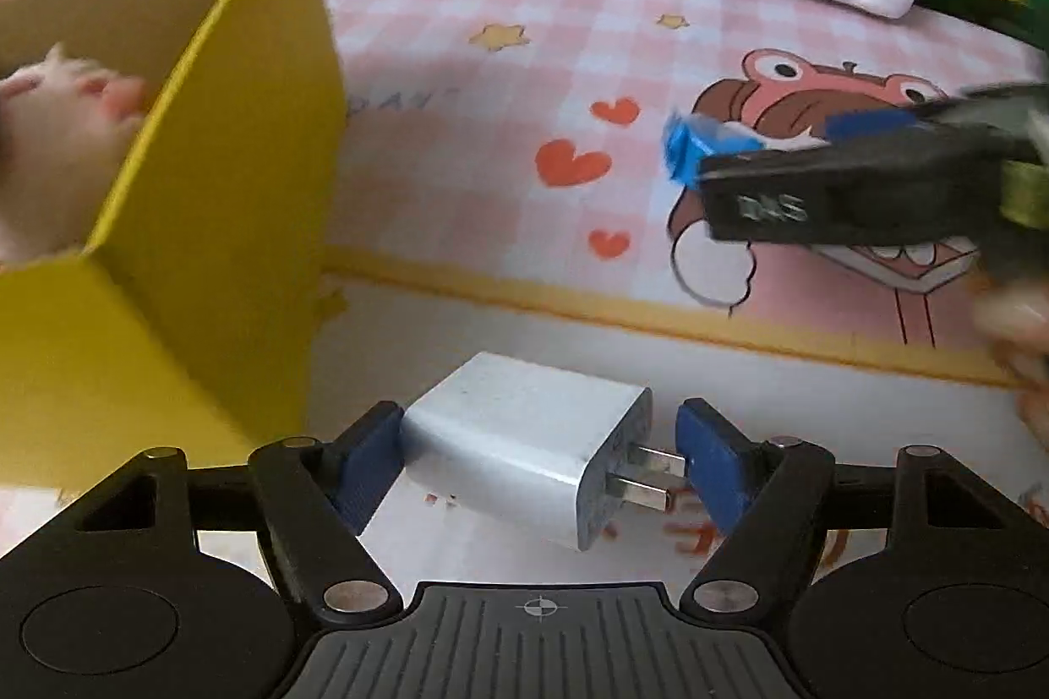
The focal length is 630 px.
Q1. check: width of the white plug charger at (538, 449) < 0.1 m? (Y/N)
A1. Y.

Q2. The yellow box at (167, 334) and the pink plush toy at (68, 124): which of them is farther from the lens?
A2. The pink plush toy is deeper.

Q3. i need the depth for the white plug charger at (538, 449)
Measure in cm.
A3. 12.6 cm or so.

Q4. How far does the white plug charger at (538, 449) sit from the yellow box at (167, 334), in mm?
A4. About 82 mm apart.

